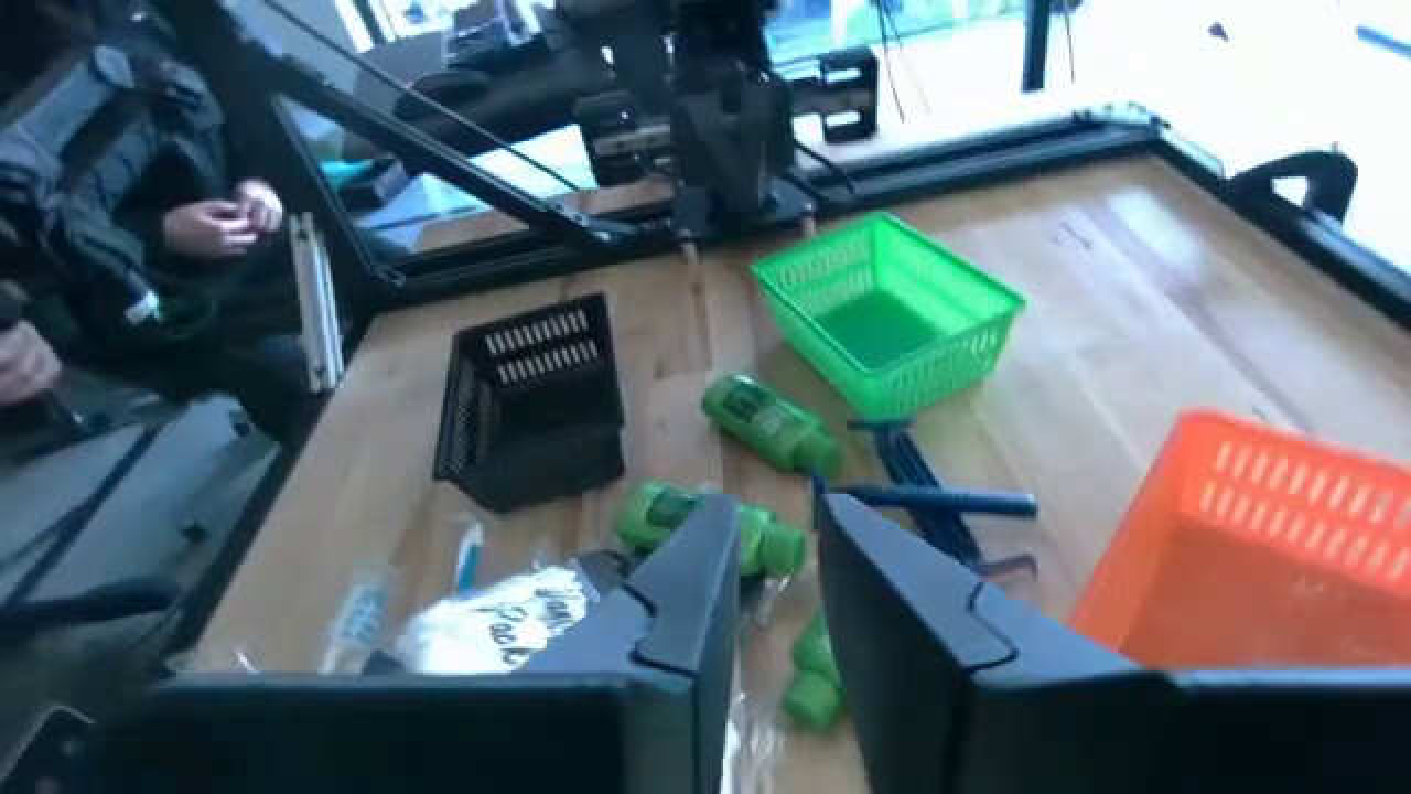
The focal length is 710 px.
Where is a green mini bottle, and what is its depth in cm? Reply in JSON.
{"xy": [816, 684], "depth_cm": 29.5}
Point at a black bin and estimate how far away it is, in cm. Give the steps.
Pixel: (532, 409)
Edges: (442, 418), (619, 392)
Size in the image = sqrt((619 - 442)^2 + (418 - 392)^2) = 179 px
Actual size: about 11.6 cm
Distance from the camera = focal length * actual size / size in the image = 710 * 11.6 / 179 = 46.0 cm
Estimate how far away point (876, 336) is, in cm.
49.4
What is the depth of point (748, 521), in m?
0.352
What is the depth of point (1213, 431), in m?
0.320
